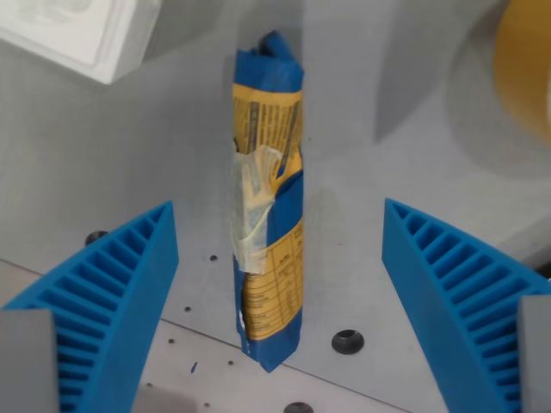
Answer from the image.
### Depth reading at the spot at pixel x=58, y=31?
16.7 cm

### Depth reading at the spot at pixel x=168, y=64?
21.8 cm

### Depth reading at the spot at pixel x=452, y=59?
21.7 cm

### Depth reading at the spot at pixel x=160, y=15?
20.9 cm

